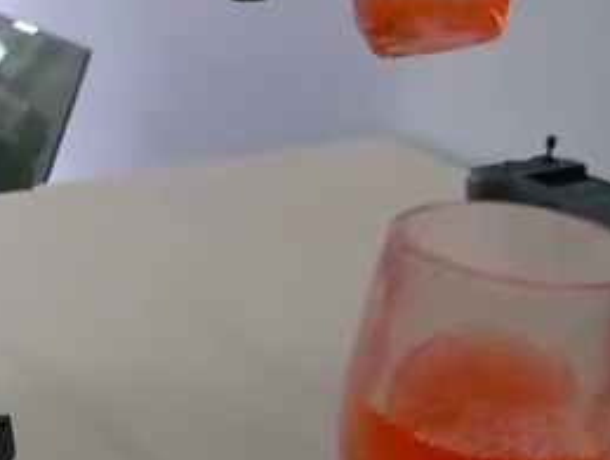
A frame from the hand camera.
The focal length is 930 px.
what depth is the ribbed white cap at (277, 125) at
I don't see a ribbed white cap.
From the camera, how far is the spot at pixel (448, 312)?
about 19.7 cm
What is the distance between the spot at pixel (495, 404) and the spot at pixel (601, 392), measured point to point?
about 2.5 cm
